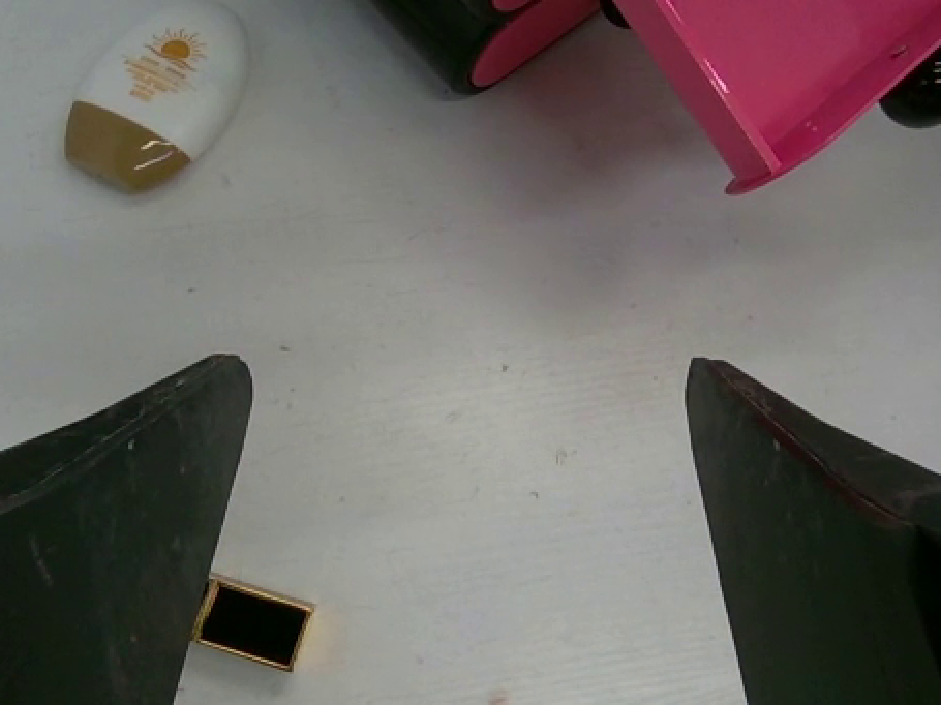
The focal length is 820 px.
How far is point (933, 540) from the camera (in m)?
0.068
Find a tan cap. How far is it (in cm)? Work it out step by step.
Pixel: (125, 149)
Edge pixels: (67, 125), (169, 176)
Apparent span = √((169 - 67)² + (176 - 125)²) = 114 px
Actual span ≈ 4.7 cm
Depth = focal length × actual span / apparent span = 820 × 4.7 / 114 = 33.8 cm
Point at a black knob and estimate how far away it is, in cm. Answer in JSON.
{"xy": [925, 92], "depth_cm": 28.8}
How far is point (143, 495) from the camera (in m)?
0.108
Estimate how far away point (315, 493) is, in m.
0.329
